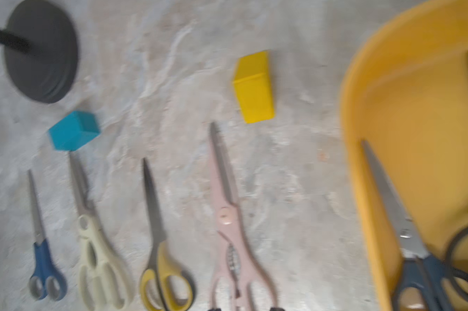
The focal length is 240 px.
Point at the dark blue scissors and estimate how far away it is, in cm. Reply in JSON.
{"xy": [46, 282], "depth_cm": 33.9}
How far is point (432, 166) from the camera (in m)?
0.19
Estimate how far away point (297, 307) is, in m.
0.23
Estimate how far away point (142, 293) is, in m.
0.28
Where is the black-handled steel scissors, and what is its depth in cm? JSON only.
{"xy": [423, 274], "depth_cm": 18.8}
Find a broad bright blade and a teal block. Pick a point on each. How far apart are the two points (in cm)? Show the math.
Broad bright blade: pixel (412, 247), depth ≈ 19.0 cm
Teal block: pixel (74, 131), depth ≈ 27.5 cm
Gap across the image ≈ 35.1 cm
Depth gap = 27.5 − 19.0 = 8.5 cm
Distance = √(gap across the image² + depth gap²) = √(35.1² + 8.5²) = 36.1 cm
